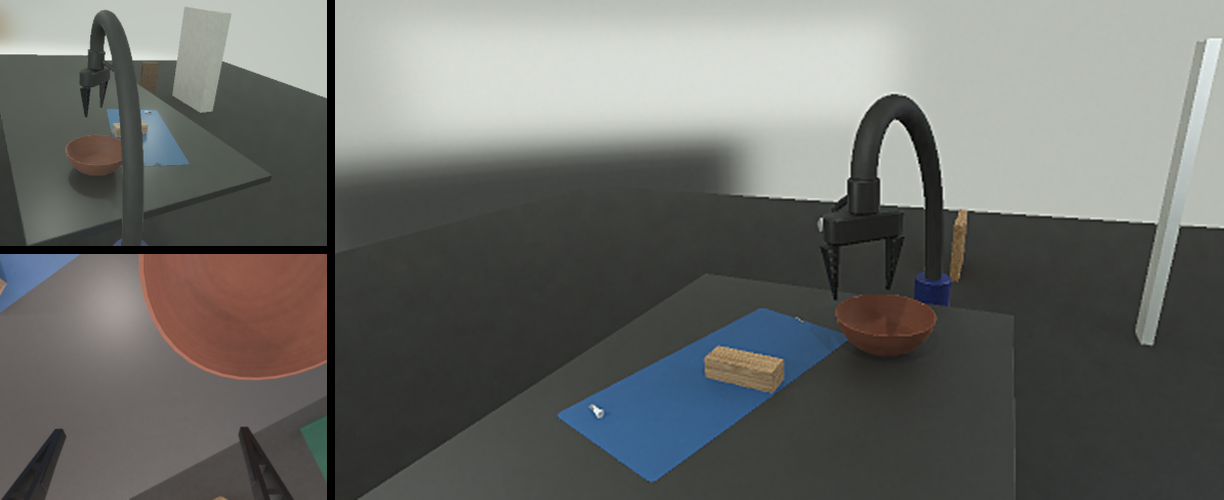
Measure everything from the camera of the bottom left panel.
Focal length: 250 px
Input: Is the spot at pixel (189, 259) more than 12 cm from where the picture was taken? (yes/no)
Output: yes
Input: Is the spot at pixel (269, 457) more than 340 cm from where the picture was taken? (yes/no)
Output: no
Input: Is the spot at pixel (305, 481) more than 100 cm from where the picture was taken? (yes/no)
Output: yes
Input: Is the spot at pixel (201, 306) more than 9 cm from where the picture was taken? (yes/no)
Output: yes
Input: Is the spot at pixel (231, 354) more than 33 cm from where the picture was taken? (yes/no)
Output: no
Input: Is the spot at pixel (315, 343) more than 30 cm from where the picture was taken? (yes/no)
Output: no
